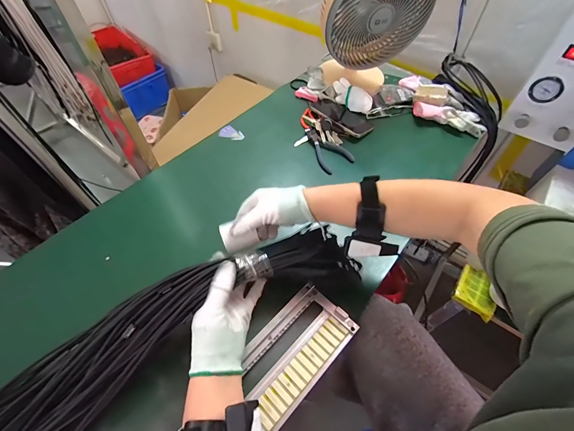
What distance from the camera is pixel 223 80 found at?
1.380 metres

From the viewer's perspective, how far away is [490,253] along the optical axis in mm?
276

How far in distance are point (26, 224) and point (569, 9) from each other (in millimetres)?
1454

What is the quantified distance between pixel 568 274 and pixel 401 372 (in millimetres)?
256

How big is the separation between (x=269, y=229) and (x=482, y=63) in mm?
835

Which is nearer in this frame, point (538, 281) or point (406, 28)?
point (538, 281)

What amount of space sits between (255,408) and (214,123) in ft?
4.659

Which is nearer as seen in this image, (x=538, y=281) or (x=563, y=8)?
(x=538, y=281)

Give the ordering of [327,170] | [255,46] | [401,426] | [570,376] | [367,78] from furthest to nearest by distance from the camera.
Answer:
[255,46] → [367,78] → [327,170] → [401,426] → [570,376]

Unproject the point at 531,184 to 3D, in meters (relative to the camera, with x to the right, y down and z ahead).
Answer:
(0.741, -0.094, 0.862)

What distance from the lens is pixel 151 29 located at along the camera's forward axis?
5.570 ft

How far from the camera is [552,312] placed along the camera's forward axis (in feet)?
0.705

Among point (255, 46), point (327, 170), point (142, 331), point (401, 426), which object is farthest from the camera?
point (255, 46)

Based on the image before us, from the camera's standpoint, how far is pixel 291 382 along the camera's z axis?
380 millimetres

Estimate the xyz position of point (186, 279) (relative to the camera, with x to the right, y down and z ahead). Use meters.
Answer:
(-0.136, 0.086, 0.384)

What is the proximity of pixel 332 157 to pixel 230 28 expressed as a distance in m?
1.117

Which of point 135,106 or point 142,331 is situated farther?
point 135,106

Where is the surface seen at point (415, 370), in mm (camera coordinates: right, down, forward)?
(180, 216, 397)

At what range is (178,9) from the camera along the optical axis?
4.770 feet

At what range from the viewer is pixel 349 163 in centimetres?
63.0

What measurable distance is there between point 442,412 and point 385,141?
0.517 m

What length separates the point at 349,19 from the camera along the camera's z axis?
565 millimetres

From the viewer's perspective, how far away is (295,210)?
0.400 metres
